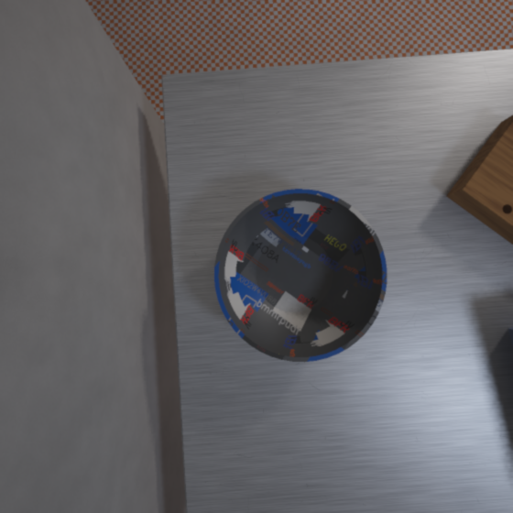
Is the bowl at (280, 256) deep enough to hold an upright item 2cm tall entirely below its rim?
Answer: Yes.
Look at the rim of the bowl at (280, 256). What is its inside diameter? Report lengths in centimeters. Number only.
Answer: 16
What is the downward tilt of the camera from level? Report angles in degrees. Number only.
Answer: 87
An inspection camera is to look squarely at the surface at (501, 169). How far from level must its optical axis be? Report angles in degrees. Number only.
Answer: 90
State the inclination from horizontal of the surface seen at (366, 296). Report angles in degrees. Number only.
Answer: 60
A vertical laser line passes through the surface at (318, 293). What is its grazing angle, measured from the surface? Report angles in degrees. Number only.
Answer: 90
